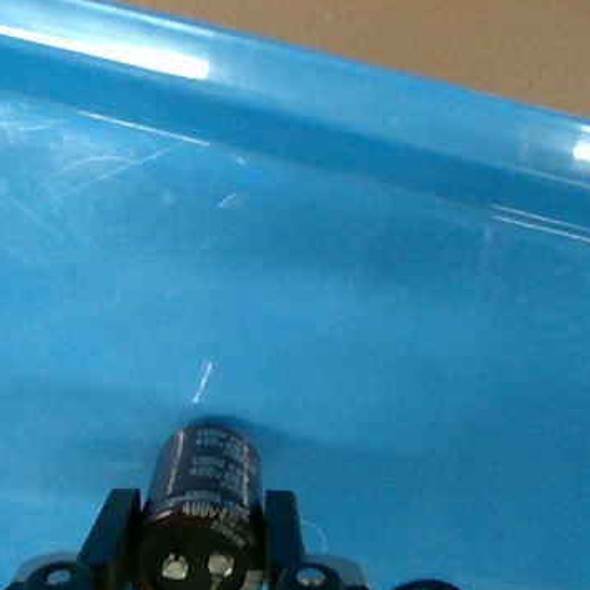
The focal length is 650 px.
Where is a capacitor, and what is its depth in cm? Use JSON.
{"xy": [205, 511], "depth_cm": 13.5}
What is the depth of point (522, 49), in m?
0.162
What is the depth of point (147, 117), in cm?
16.7
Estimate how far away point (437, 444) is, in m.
0.188
